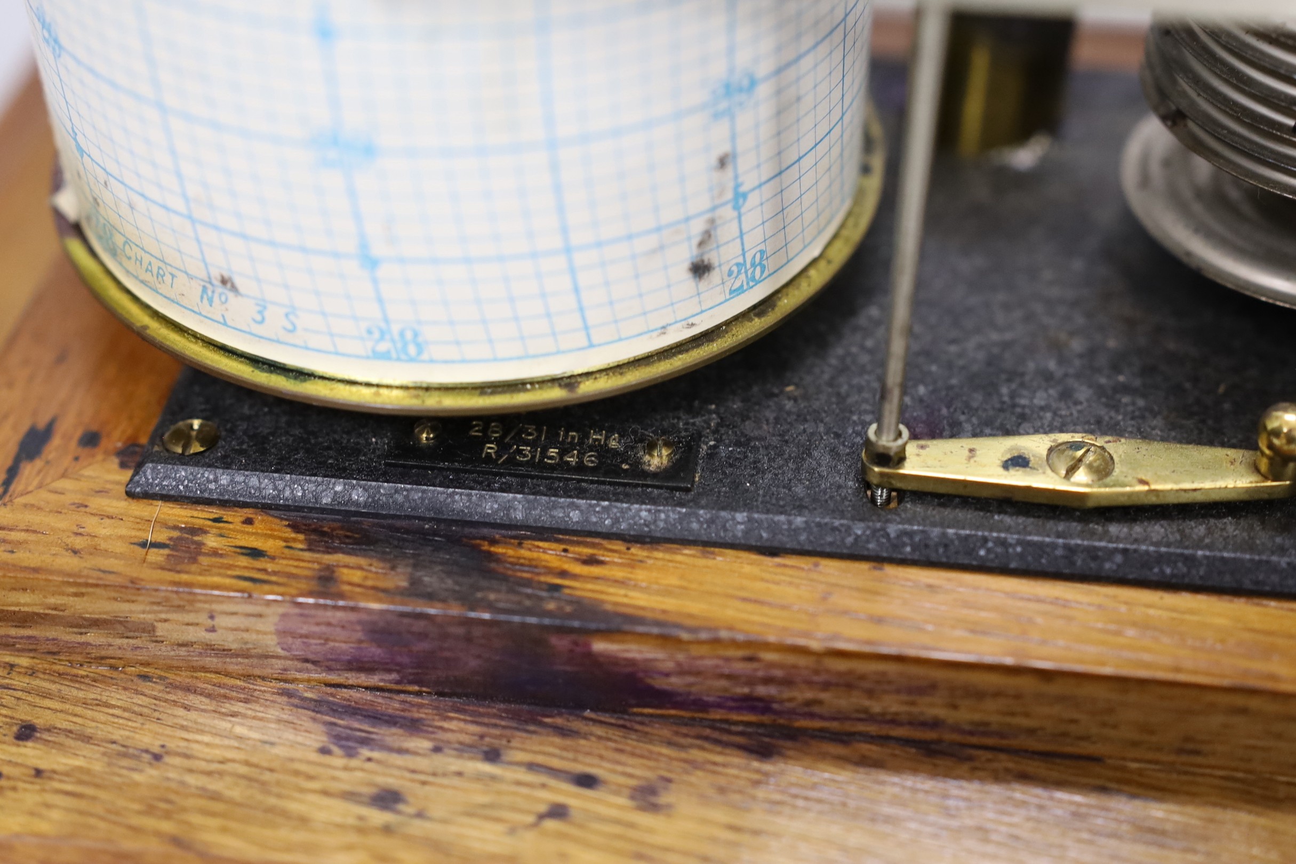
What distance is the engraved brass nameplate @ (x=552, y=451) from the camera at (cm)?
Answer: Its depth is about 21.6 centimeters.
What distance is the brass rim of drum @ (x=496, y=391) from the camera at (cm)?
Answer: Its depth is about 20.4 centimeters.
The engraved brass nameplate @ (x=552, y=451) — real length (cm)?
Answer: 3.6 centimeters, roughly.
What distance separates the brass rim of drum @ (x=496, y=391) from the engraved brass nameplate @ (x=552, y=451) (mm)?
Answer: roughly 15 millimeters
